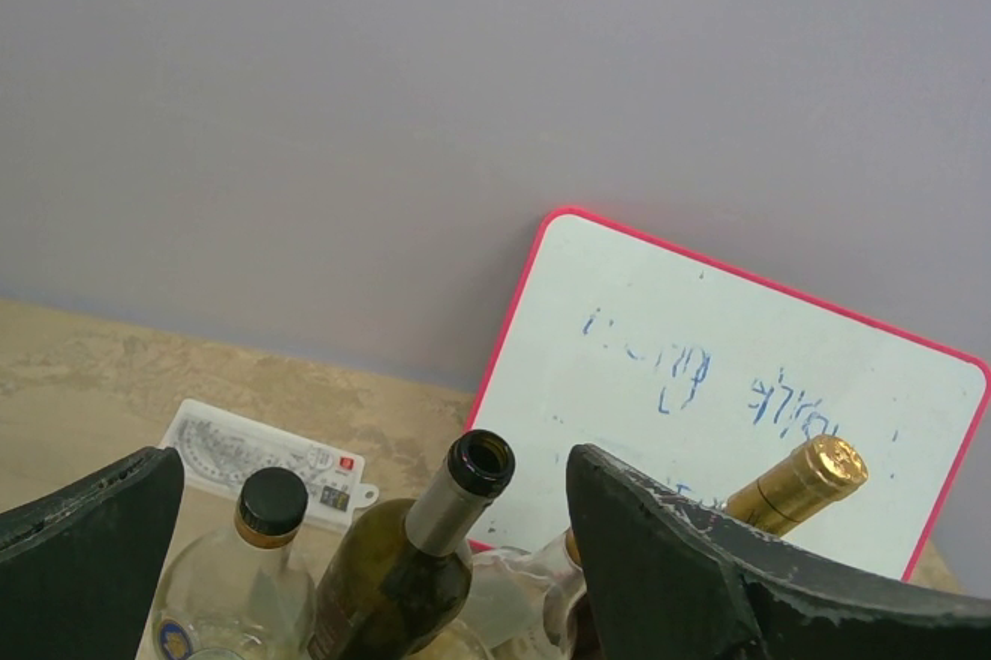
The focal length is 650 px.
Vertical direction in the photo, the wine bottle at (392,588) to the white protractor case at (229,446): up.
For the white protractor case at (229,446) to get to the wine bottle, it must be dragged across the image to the right.
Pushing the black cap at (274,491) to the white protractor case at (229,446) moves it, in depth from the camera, farther
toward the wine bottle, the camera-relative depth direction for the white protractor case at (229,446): closer
